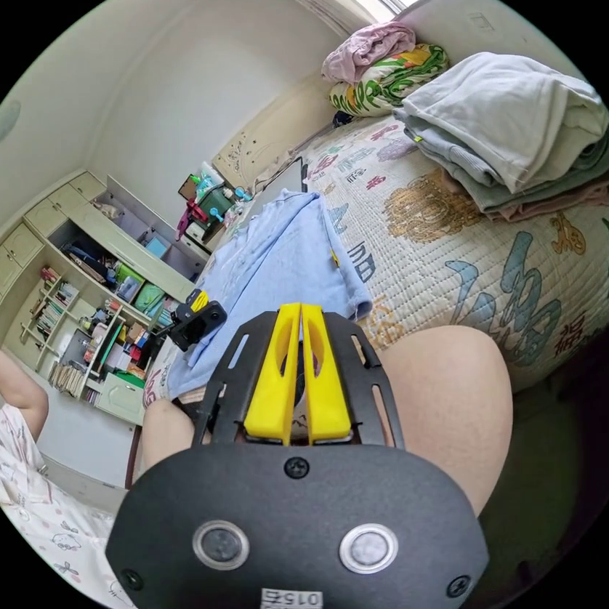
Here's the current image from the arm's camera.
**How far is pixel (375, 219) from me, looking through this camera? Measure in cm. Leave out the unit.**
73

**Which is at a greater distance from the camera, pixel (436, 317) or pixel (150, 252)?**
pixel (150, 252)

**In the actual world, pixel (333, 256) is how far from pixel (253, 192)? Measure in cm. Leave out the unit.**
420

